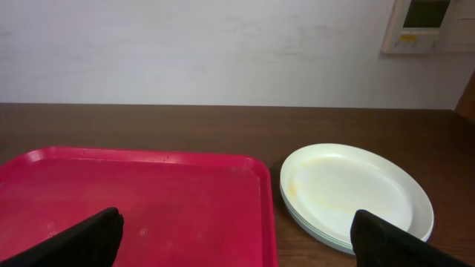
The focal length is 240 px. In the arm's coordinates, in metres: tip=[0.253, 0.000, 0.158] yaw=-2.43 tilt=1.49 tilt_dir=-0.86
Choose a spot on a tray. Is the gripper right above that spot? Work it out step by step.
Tray: pixel (142, 204)
Spot straight below the gripper: below the image
Error right in the image: about -0.125 m
Error up in the image: about 0.169 m
Image right, in the arm's axes = (cos(yaw), sin(yaw)) = (cos(-2.43), sin(-2.43)) = (-0.757, -0.653)
Image up, in the arm's axes = (-sin(yaw), cos(yaw)) = (0.653, -0.757)
Move = error right * image right + error up * image up = -0.125 * (-0.757, -0.653) + 0.169 * (0.653, -0.757) = (0.205, -0.046) m
New position = tip + move = (0.253, 0.000) + (0.205, -0.046) = (0.458, -0.046) m
Length of the move = sqrt(0.205^2 + (-0.046)^2) = 0.210 m
Lined up (within 0.02 m)? 0.210 >= 0.02, so no
